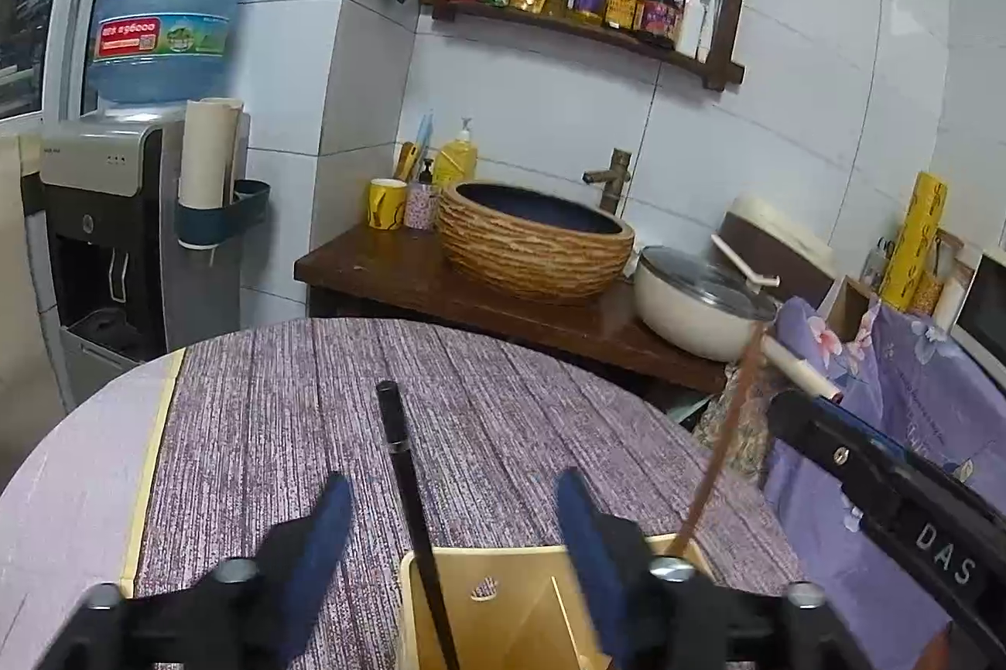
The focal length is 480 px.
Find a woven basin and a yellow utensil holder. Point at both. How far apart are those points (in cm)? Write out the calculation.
Woven basin: at (537, 244), depth ~ 73.7 cm
Yellow utensil holder: at (532, 661), depth ~ 20.4 cm
Difference in the image plane ~ 34.6 cm
Depth difference = 73.7 - 20.4 = 53.3 cm
Straight-line distance = sqrt(difference in the image plane**2 + depth difference**2) = sqrt(34.6**2 + 53.3**2) = 63.5 cm
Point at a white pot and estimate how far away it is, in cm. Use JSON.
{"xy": [696, 308], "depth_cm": 69.3}
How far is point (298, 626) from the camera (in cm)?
7.5
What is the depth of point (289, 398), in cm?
47.6
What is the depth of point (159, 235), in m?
0.631
